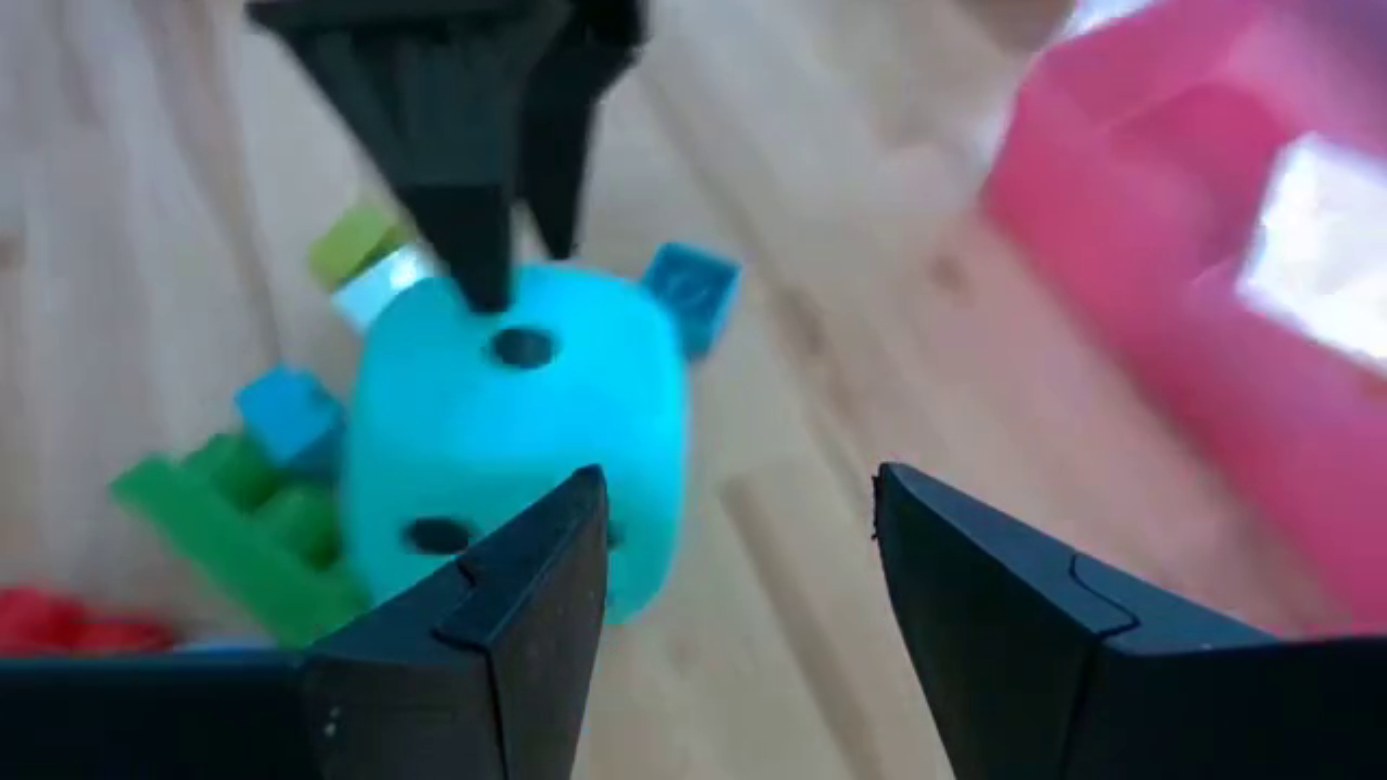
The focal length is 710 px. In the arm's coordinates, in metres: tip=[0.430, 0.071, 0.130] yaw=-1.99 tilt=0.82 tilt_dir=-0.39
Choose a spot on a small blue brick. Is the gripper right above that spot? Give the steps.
Small blue brick: at (690, 278)
Spot straight below the gripper: (734, 630)
Offset right in the picture: about -0.015 m
Offset up in the picture: about 0.124 m
Picture right, in the arm's axes = (cos(yaw), sin(yaw)) = (cos(-1.99), sin(-1.99)) = (-0.407, -0.913)
Picture up, in the arm's axes = (-sin(yaw), cos(yaw)) = (0.913, -0.407)
Move = offset right * picture right + offset up * picture up = -0.015 * (-0.407, -0.913) + 0.124 * (0.913, -0.407) = (0.119, -0.037) m
Target = tip + move = (0.430, 0.071) + (0.119, -0.037) = (0.549, 0.034) m
Length of the move = sqrt(0.119^2 + (-0.037)^2) = 0.125 m
Lined up (within 0.02 m)? 0.125 >= 0.02, so no
